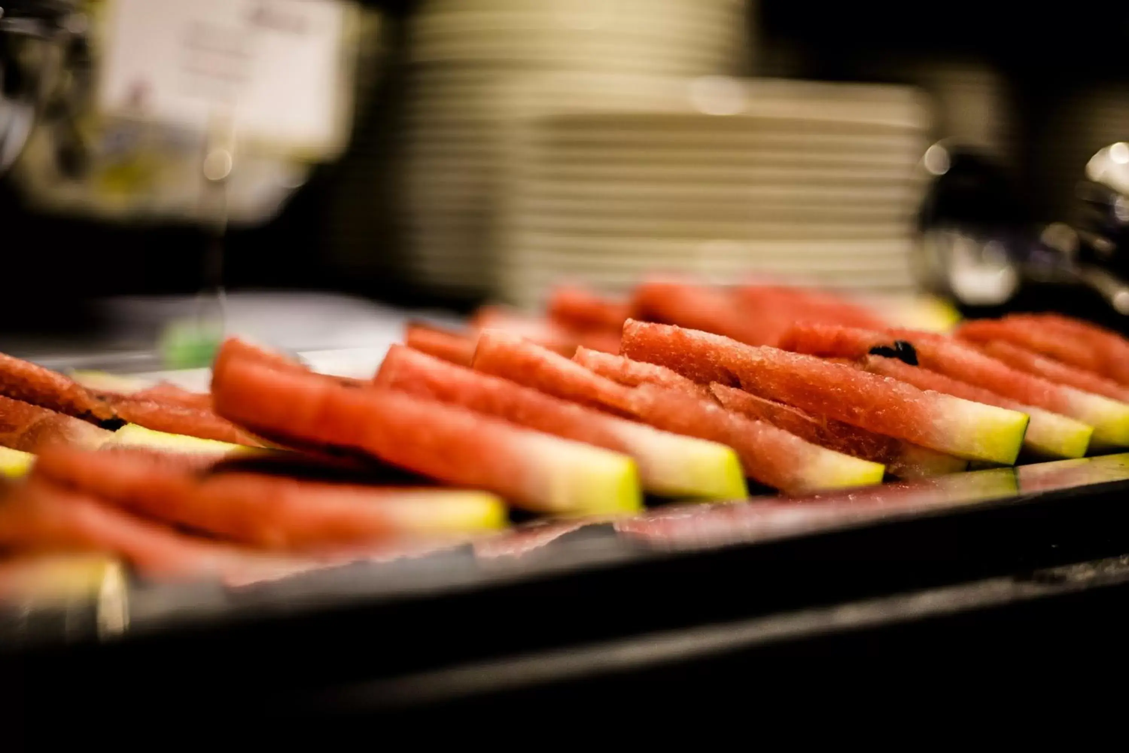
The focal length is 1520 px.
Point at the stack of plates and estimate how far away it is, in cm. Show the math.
Pixel: (710, 182)
Edges: (504, 189), (920, 175)
Apparent size = √((920 - 504)² + (189 - 175)²) = 416 px
True size ≈ 21.6 cm
Distance from the camera = focal length · true size / apparent size = 1520 · 21.6 / 416 = 78.9 cm
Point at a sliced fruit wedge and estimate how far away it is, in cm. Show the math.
Pixel: (269, 502)
Edges: (35, 472), (502, 526)
Apparent size = √((502 - 35)² + (526 - 472)²) = 470 px
True size ≈ 10.3 cm
Distance from the camera = focal length · true size / apparent size = 1520 · 10.3 / 470 = 33.3 cm
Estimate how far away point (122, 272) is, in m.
0.954
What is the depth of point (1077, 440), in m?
0.414
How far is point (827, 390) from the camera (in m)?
0.391
